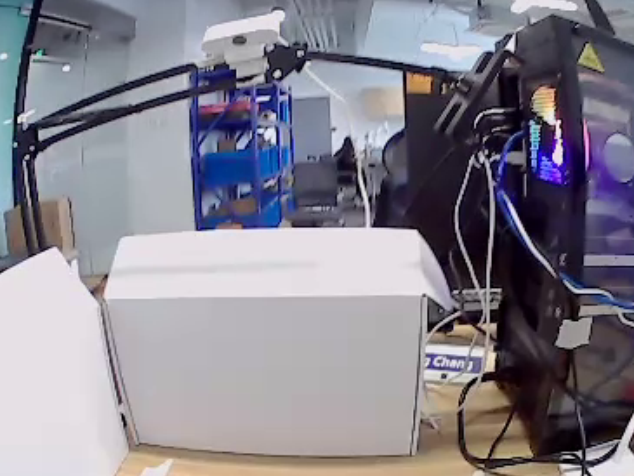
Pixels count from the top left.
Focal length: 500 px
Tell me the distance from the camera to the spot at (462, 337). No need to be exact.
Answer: 0.8 m
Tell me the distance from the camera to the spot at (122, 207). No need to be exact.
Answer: 4.5 m
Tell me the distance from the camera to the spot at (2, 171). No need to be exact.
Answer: 2.3 m
